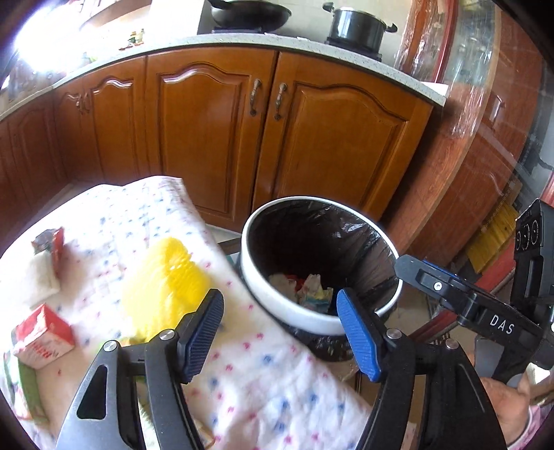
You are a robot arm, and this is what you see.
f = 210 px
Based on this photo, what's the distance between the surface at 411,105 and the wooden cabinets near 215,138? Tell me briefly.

Approximately 59.1 cm.

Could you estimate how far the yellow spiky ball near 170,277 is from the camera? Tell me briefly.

Maybe 15.8 cm.

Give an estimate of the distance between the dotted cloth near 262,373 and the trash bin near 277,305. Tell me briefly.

Approximately 6.4 cm.

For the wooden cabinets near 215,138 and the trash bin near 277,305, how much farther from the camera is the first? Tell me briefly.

About 42.8 cm.

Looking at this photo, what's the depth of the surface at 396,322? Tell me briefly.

The camera is 74.9 cm from the surface at 396,322.

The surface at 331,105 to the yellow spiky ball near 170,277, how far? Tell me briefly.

My estimate is 55.3 cm.

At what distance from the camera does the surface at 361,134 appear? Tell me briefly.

52.4 cm or so.

